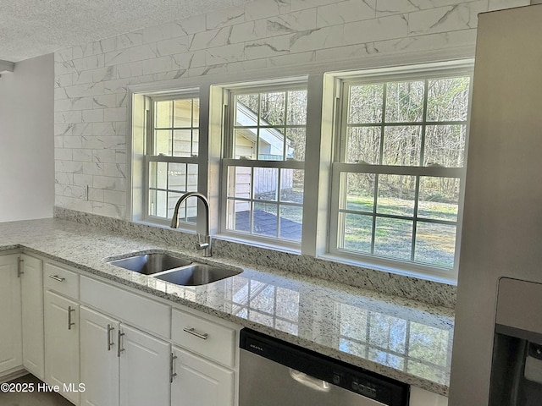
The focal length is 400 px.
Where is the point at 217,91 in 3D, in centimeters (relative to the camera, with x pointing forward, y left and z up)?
(254, 34, 70)

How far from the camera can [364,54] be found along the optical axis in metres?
1.88

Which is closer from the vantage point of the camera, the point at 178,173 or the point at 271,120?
the point at 271,120

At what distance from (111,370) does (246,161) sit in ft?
4.55

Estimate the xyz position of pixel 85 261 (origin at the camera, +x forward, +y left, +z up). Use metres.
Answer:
(2.23, 1.02, -0.33)

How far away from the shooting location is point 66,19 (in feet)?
8.91

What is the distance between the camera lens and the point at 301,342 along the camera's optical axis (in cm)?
136

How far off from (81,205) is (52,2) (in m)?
1.61

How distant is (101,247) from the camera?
259cm

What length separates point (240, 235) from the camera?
101 inches

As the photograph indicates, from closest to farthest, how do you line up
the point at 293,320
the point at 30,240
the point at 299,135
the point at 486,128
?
the point at 486,128 < the point at 293,320 < the point at 299,135 < the point at 30,240

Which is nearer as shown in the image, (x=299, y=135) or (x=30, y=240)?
(x=299, y=135)

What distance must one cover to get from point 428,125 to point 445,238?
518mm

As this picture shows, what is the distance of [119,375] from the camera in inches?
81.4

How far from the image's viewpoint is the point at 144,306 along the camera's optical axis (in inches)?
75.2

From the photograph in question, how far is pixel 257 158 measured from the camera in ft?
8.16

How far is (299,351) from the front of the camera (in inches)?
54.2

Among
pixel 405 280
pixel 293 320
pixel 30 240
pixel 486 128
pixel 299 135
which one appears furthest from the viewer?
pixel 30 240

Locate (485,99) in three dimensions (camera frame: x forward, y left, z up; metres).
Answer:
(0.72, -0.38, 0.18)

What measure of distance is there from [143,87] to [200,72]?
56 centimetres

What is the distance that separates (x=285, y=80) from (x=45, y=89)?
270 cm

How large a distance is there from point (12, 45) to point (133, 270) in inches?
94.5
